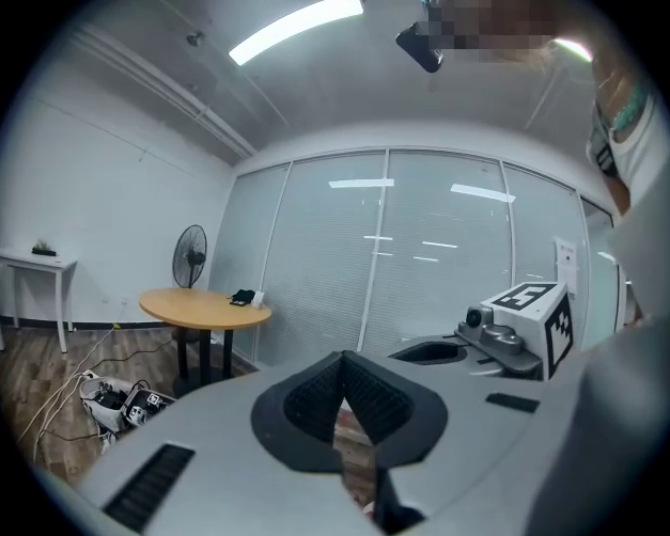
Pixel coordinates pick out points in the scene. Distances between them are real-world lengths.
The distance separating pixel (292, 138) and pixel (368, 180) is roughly 138 cm.
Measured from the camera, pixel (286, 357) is 139 cm away.
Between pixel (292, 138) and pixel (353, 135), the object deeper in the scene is pixel (292, 138).
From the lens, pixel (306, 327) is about 135 cm away.
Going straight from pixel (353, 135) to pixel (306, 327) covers 202 cm.
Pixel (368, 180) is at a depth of 133 cm.
